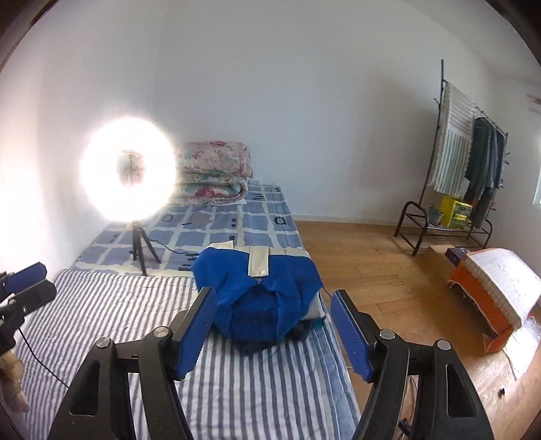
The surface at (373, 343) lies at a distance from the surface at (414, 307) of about 1316 millimeters.
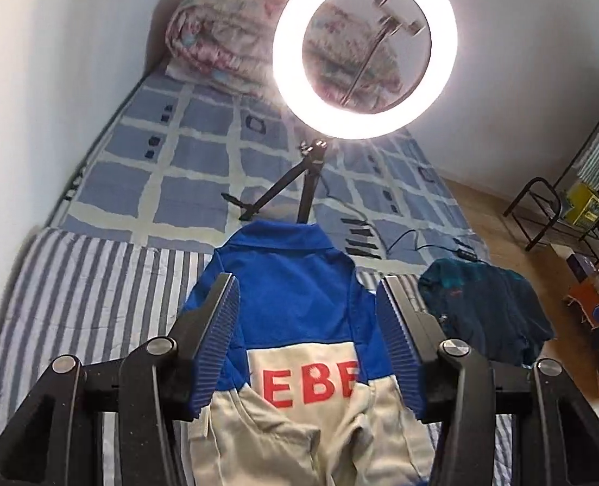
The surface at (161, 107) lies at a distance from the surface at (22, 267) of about 576 millimeters.
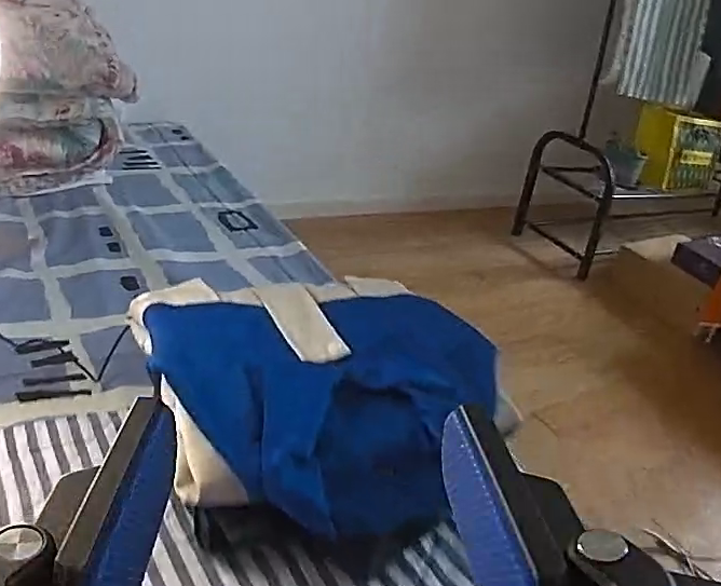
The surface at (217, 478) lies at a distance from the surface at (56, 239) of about 675 millimeters.
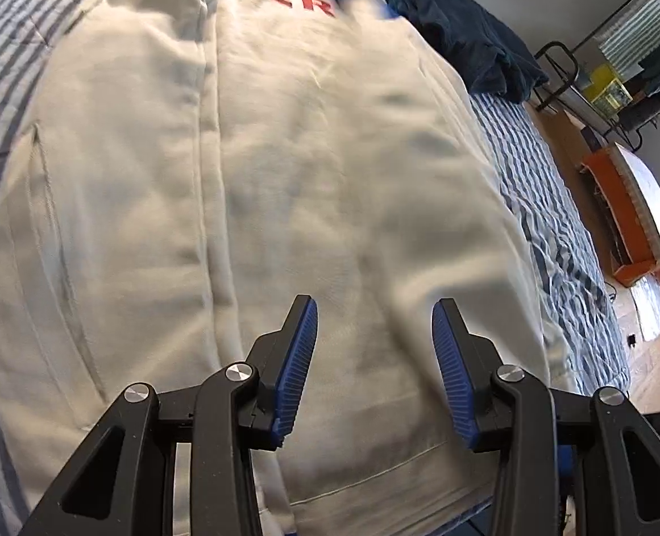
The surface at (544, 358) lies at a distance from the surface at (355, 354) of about 193 millimeters.
